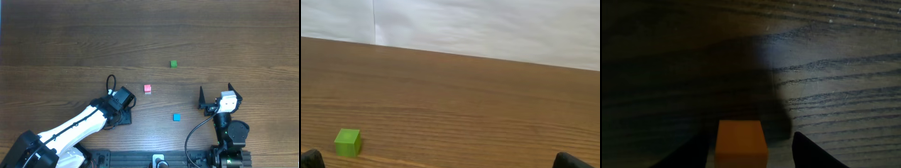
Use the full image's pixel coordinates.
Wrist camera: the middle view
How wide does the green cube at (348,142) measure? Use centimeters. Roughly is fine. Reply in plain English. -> The green cube at (348,142) measures 3 cm across.
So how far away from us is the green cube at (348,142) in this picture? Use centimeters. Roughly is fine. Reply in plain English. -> In this image, the depth of the green cube at (348,142) is roughly 31 cm.
